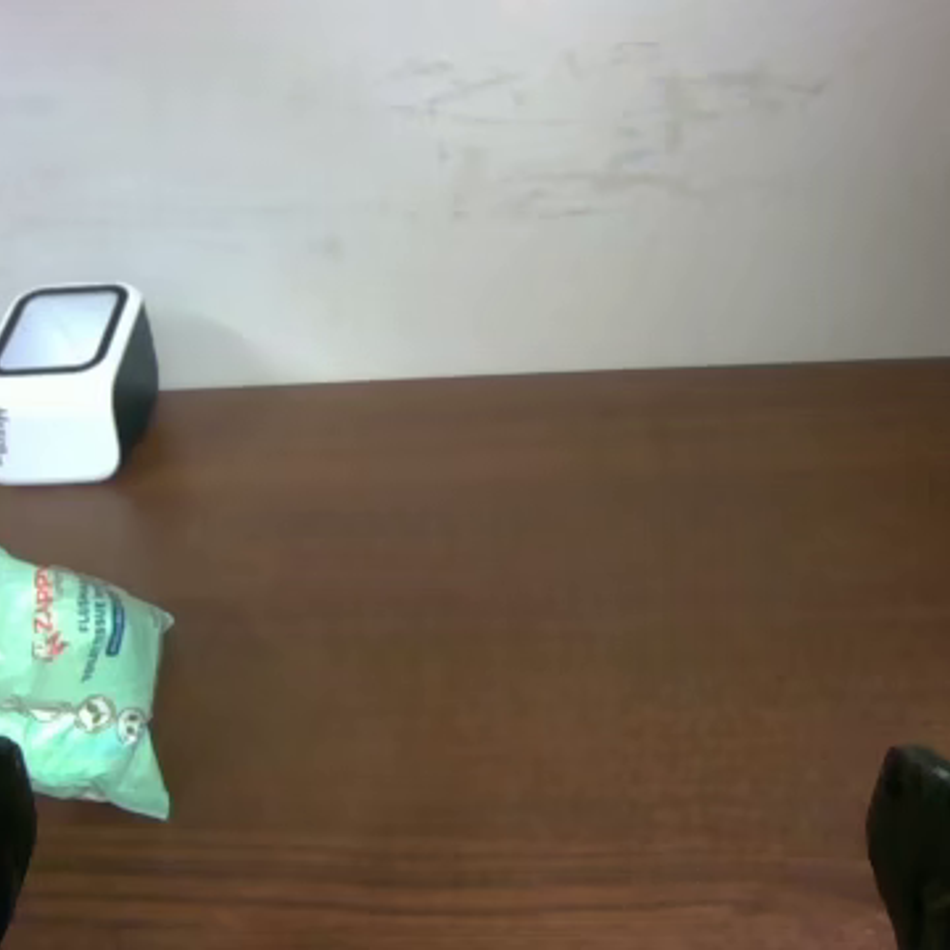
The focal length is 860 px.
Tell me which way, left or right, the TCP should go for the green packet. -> left
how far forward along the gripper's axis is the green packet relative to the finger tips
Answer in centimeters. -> 17.5 centimeters
